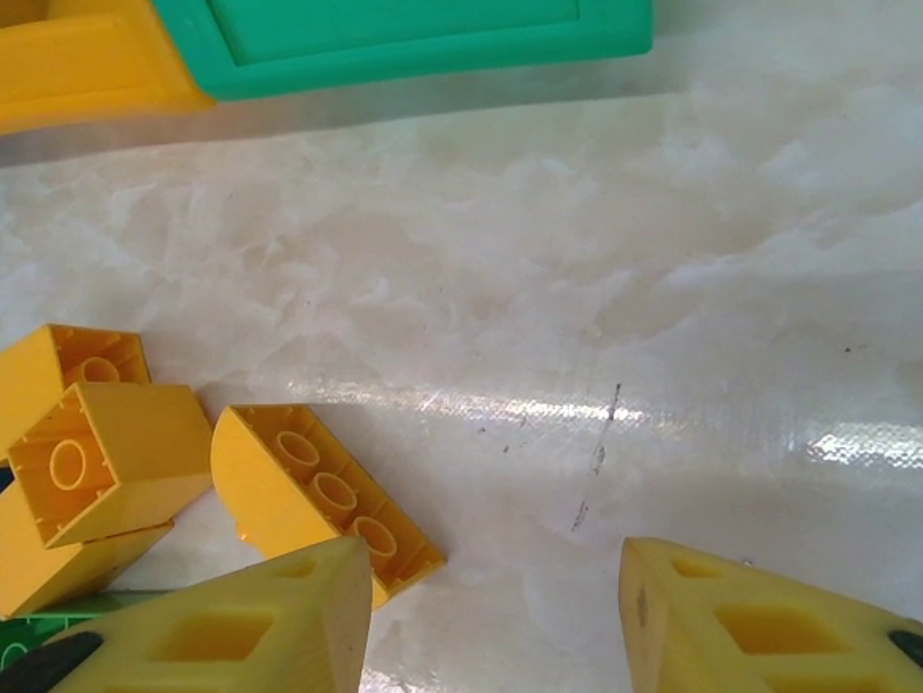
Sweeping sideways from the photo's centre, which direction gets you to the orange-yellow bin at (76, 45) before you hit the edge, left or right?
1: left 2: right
1
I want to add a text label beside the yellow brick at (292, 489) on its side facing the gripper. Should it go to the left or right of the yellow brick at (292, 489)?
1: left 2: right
2
